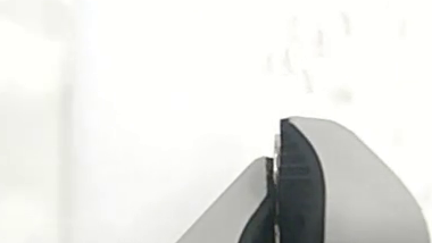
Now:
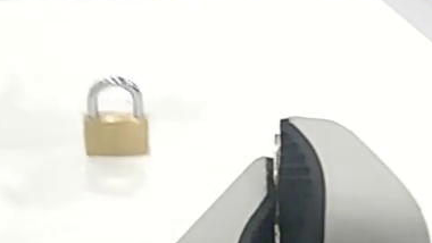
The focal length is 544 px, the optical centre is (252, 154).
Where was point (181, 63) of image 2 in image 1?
out of view
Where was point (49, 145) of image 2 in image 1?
out of view
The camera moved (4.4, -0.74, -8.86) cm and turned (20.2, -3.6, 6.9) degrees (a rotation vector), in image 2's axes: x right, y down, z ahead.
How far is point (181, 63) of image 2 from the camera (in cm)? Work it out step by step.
Match in image 1: out of view, so can't triangulate
Depth by eye ≈ 51.1 cm
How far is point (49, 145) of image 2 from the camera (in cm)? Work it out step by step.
Match in image 1: out of view, so can't triangulate
Depth by eye ≈ 39.9 cm
